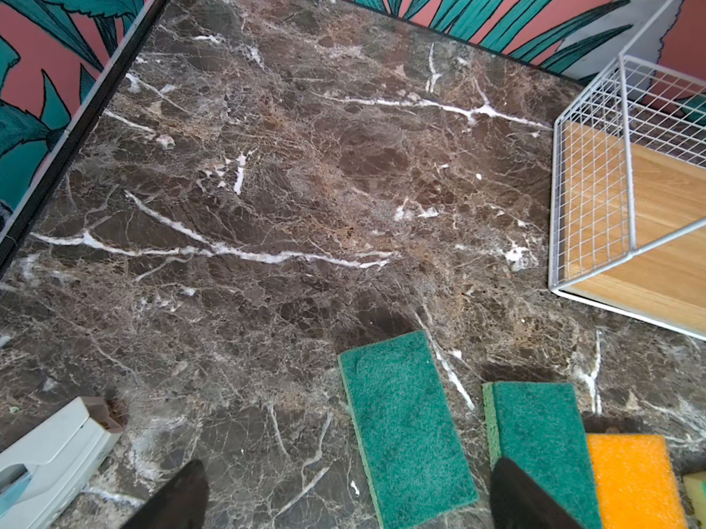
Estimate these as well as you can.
Q: Suppose the picture is shown in a mirror. Does the orange sponge at 637,489 then appear on the right?
A: no
Q: Could the gripper sweep through the whole right half of the photo and hit the orange sponge at 637,489?
A: yes
